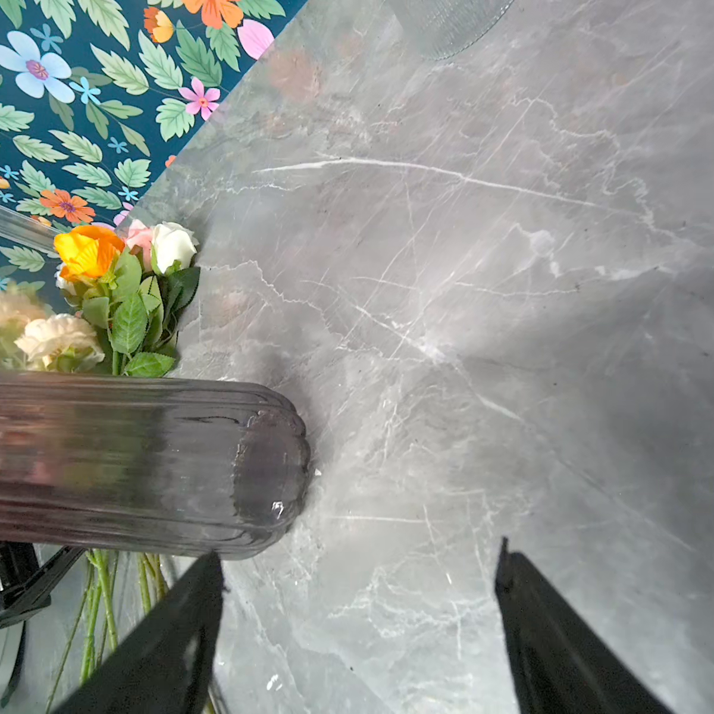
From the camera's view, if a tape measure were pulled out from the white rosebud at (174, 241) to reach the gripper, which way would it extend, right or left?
Right
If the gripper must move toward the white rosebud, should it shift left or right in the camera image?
Left
